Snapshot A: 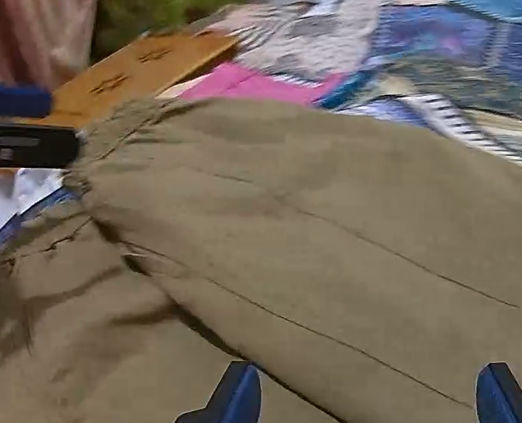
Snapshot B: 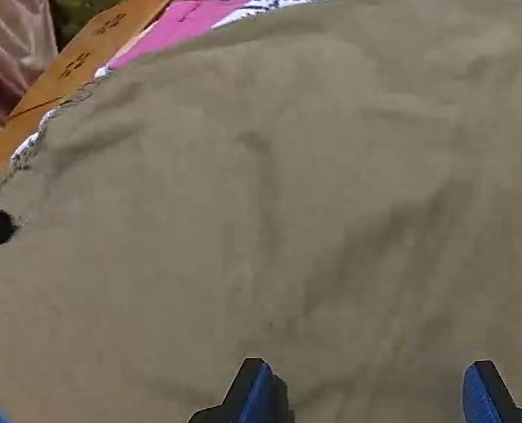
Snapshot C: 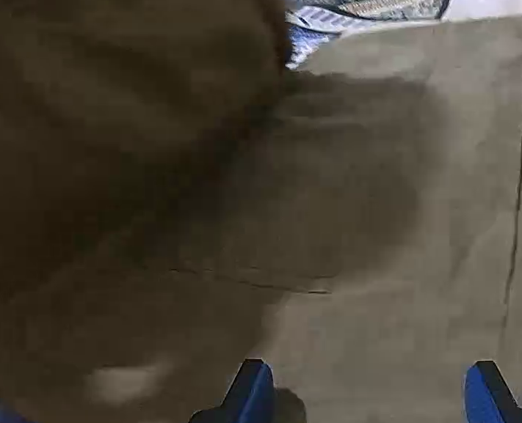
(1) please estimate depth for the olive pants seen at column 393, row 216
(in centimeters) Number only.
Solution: 16.7
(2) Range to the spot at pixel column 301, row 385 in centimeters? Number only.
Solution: 13.0
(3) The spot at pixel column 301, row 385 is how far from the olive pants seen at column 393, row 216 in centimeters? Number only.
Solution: 7.4
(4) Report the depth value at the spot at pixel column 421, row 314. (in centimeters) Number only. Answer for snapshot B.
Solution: 13.3
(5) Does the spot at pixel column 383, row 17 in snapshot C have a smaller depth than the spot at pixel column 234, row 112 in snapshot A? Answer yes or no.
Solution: No.
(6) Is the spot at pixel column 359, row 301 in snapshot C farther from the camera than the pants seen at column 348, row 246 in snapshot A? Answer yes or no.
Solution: No.
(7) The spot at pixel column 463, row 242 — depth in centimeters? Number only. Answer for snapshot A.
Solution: 19.5
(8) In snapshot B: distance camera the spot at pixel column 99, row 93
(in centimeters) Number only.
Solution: 28.2
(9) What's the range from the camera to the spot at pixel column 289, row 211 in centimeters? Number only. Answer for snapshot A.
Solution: 22.5
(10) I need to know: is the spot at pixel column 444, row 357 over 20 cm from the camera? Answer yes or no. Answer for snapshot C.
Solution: No.
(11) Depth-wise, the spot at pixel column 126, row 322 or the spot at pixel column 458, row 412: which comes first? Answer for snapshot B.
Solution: spot at pixel column 458, row 412
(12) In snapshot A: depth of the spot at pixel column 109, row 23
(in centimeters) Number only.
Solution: 167.3
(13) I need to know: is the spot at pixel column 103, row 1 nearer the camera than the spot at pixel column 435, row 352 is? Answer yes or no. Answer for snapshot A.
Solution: No.
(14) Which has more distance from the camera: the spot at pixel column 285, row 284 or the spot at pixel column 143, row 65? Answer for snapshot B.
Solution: spot at pixel column 143, row 65
